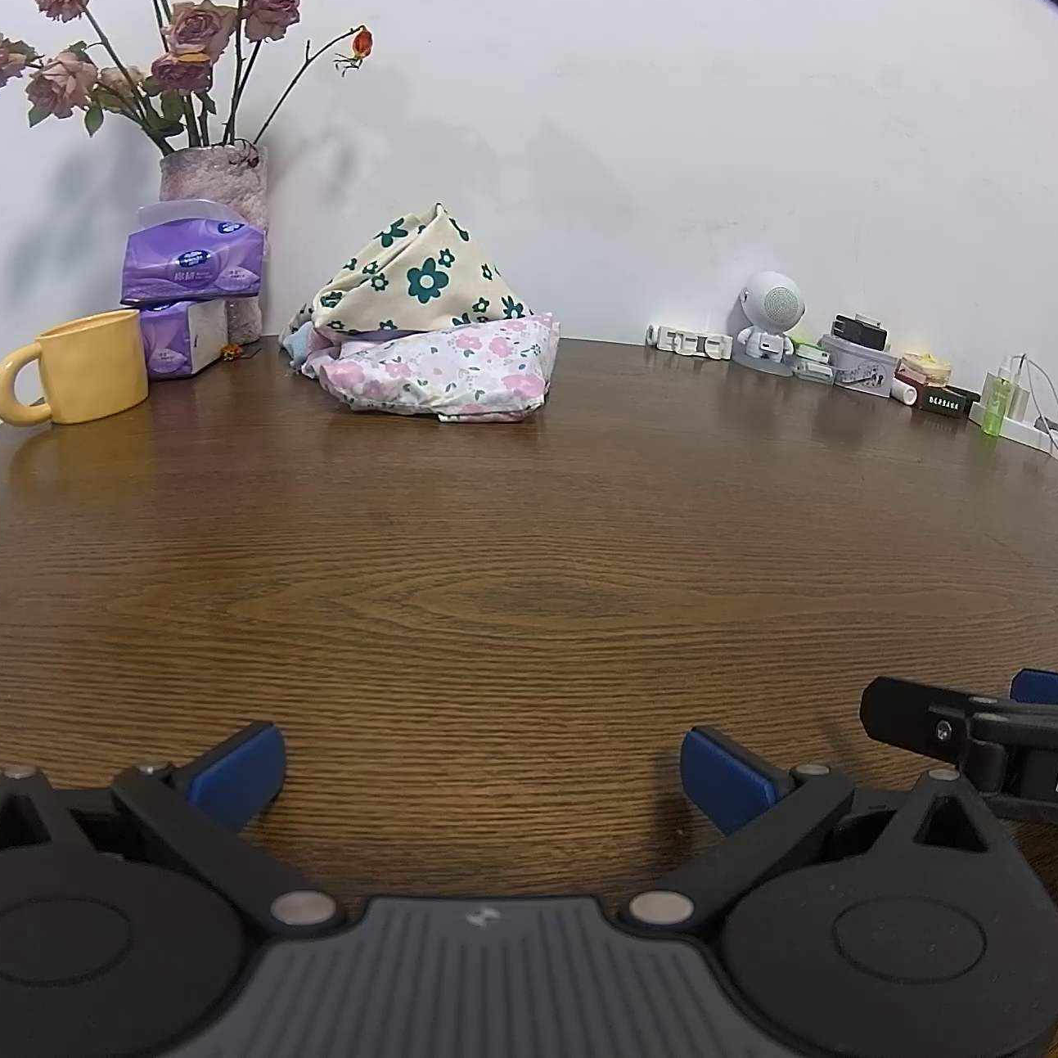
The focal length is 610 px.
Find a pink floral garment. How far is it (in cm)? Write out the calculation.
Position in the image: (483, 372)
Edges: (333, 394), (553, 364)
Size in the image = sqrt((553 - 333)^2 + (394 - 364)^2) = 222 px
True size ≈ 15.1 cm
Distance from the camera = focal length * true size / size in the image = 610 * 15.1 / 222 = 41.5 cm
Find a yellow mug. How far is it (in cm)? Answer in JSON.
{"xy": [92, 362], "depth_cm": 37.3}
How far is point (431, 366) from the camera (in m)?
0.387
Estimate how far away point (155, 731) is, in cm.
16.2
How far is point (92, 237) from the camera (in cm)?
58.4
